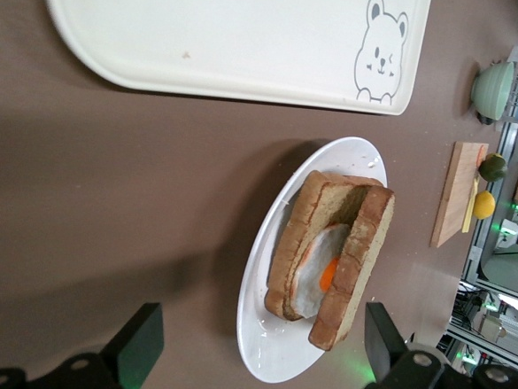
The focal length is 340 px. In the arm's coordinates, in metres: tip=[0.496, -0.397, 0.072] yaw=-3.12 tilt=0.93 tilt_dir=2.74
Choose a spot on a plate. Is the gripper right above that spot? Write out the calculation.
Plate: pixel (276, 349)
Spot straight below the gripper: (169, 249)
Gap right in the image ≈ 0.078 m
Gap up in the image ≈ -0.152 m
Image right, in the arm's axes = (cos(yaw), sin(yaw)) = (cos(-3.12), sin(-3.12)) = (-1.000, -0.022)
Image up, in the arm's axes = (-sin(yaw), cos(yaw)) = (0.022, -1.000)
Move = gap right * image right + gap up * image up = 0.078 * (-1.000, -0.022) + (-0.152) * (0.022, -1.000) = (-0.081, 0.150) m
Goal = tip + move = (0.496, -0.397) + (-0.081, 0.150) = (0.415, -0.247) m
Distance to move = sqrt((-0.081)^2 + 0.150^2) = 0.170 m
Lined up (within 0.02 m)? 0.170 >= 0.02, so no
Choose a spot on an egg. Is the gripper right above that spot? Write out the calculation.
Egg: pixel (312, 280)
Spot straight below the gripper: (169, 249)
Gap right in the image ≈ 0.103 m
Gap up in the image ≈ -0.076 m
Image right, in the arm's axes = (cos(yaw), sin(yaw)) = (cos(-3.12), sin(-3.12)) = (-1.000, -0.022)
Image up, in the arm's axes = (-sin(yaw), cos(yaw)) = (0.022, -1.000)
Move = gap right * image right + gap up * image up = 0.103 * (-1.000, -0.022) + (-0.076) * (0.022, -1.000) = (-0.105, 0.074) m
Goal = tip + move = (0.496, -0.397) + (-0.105, 0.074) = (0.391, -0.323) m
Distance to move = sqrt((-0.105)^2 + 0.074^2) = 0.128 m
Lined up (within 0.02 m)? 0.128 >= 0.02, so no
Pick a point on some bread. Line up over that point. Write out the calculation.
Bread: pixel (363, 245)
Spot straight below the gripper: (169, 249)
Gap right in the image ≈ 0.118 m
Gap up in the image ≈ -0.032 m
Image right, in the arm's axes = (cos(yaw), sin(yaw)) = (cos(-3.12), sin(-3.12)) = (-1.000, -0.022)
Image up, in the arm's axes = (-sin(yaw), cos(yaw)) = (0.022, -1.000)
Move = gap right * image right + gap up * image up = 0.118 * (-1.000, -0.022) + (-0.032) * (0.022, -1.000) = (-0.119, 0.029) m
Goal = tip + move = (0.496, -0.397) + (-0.119, 0.029) = (0.377, -0.368) m
Distance to move = sqrt((-0.119)^2 + 0.029^2) = 0.122 m
Lined up before moving (within 0.02 m)? 0.122 >= 0.02, so no
